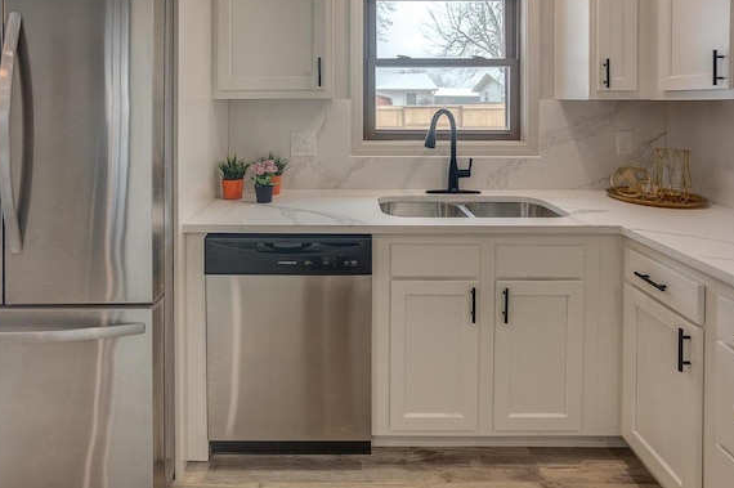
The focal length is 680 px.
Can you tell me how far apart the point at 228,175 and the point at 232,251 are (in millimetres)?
619

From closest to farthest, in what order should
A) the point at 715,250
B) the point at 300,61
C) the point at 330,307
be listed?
the point at 715,250
the point at 330,307
the point at 300,61

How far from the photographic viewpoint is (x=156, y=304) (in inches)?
84.5

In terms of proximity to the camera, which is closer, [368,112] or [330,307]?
[330,307]

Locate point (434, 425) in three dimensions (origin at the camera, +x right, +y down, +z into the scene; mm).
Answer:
(242, 650, 2464)

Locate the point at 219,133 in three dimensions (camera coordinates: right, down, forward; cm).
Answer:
(-65, -49, 300)

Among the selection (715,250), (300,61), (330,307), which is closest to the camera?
(715,250)

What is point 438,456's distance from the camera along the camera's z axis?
253 centimetres

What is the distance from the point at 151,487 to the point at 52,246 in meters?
0.81

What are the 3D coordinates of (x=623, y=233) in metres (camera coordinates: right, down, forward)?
(0.87, -0.04, 2.34)

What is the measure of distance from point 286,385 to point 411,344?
1.52 ft

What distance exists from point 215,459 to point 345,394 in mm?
542

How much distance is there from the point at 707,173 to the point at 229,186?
201 centimetres

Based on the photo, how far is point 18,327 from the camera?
2052mm

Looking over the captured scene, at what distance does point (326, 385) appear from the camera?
7.93 ft

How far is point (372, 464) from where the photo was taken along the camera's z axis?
2.47m

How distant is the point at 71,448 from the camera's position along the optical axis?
2129 mm

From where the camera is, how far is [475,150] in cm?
323

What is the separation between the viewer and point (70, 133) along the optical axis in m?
2.00

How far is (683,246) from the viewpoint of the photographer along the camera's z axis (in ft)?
6.44

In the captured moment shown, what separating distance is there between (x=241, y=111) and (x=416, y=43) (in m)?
0.91

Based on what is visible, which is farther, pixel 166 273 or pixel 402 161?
pixel 402 161
